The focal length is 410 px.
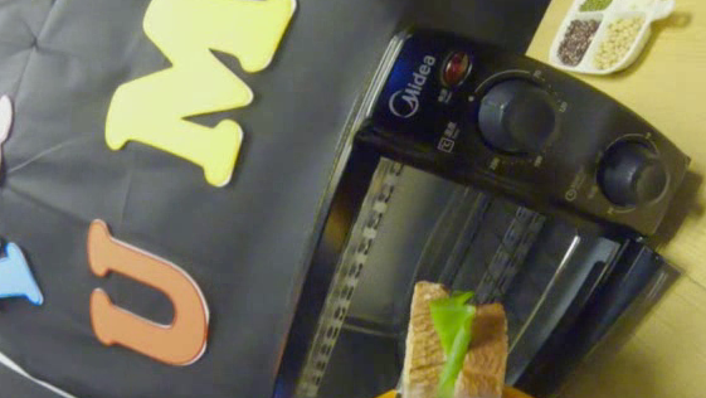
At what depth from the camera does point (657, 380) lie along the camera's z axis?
0.511 ft

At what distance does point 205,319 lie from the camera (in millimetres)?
691

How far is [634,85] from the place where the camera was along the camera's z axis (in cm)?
25.4

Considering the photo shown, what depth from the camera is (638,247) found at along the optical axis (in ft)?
0.60

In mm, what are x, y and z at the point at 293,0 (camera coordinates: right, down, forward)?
(-107, -342, 543)

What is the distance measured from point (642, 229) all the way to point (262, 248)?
1.894 ft

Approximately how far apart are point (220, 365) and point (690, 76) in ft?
2.88

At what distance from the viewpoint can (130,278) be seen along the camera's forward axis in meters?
0.67

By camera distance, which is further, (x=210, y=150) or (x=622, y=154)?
(x=210, y=150)

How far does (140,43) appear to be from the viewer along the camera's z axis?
0.58 m

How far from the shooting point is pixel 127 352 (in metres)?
0.73

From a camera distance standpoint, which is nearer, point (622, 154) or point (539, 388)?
point (622, 154)

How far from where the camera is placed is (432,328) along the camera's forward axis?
12.3 cm

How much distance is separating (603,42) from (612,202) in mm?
223

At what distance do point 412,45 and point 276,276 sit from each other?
0.59 m

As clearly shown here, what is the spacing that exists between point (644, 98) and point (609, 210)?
145mm

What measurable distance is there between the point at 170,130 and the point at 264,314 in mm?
397

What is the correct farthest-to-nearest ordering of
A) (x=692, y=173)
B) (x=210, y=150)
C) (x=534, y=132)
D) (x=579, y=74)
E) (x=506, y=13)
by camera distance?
(x=210, y=150)
(x=506, y=13)
(x=579, y=74)
(x=692, y=173)
(x=534, y=132)

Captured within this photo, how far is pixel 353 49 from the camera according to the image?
560 mm

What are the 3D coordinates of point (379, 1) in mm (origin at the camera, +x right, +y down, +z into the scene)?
(23, -333, 532)

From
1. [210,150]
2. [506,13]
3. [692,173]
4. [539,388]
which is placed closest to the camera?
[692,173]

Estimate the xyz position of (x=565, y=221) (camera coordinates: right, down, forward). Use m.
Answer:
(0.108, 0.012, 0.185)

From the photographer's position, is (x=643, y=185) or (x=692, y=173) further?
(x=692, y=173)
